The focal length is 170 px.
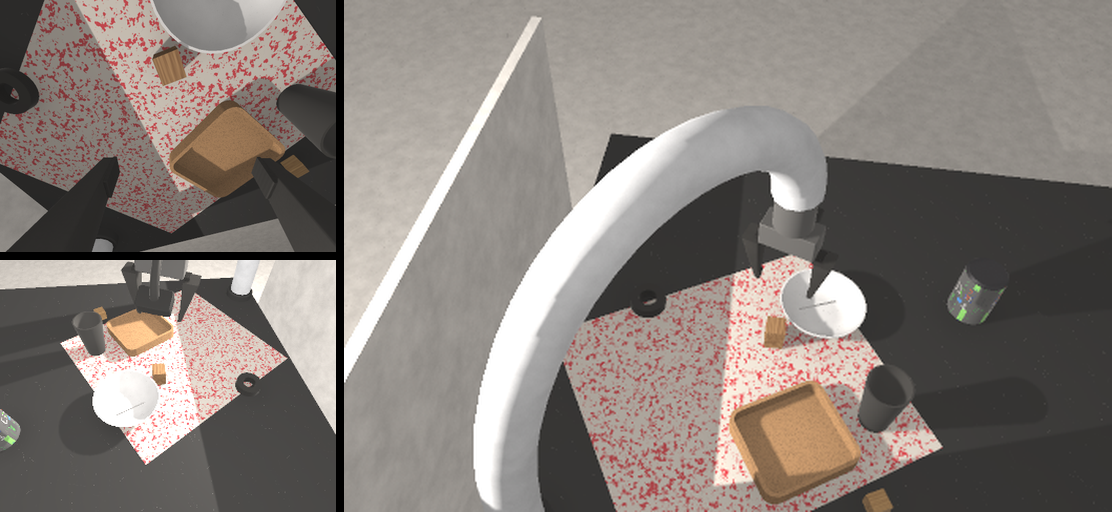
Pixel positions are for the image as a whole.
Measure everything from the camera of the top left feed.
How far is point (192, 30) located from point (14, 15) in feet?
0.72

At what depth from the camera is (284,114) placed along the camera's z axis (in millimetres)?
263

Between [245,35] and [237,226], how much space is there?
46.9 centimetres

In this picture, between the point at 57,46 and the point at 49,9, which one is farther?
the point at 57,46

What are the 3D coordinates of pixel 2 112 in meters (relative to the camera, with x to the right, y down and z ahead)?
(-0.266, -0.022, 0.273)

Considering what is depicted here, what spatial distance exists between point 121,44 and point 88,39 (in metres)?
0.04

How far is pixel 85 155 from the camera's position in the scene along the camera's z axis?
320 mm

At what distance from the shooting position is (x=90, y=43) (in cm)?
22.7

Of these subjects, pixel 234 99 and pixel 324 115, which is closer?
pixel 324 115

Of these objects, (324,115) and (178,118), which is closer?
(324,115)

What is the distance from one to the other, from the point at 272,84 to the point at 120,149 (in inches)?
10.93

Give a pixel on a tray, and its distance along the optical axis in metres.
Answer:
(223, 150), 0.321 metres

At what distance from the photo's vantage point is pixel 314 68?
25.3 cm

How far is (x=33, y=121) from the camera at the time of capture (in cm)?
28.2

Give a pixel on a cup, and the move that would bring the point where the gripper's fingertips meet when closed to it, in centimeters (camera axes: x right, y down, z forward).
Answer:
[311,114], offset (16.4, -3.6, 10.8)

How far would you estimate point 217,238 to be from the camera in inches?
87.41

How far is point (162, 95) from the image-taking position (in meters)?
0.27

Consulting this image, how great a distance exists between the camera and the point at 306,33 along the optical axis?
0.23 metres

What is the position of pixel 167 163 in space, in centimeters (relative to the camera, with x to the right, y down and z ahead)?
(-0.2, 7.5, 33.7)

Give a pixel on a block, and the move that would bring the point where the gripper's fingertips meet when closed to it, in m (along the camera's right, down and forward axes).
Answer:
[168, 65], offset (-0.009, -0.093, 0.106)
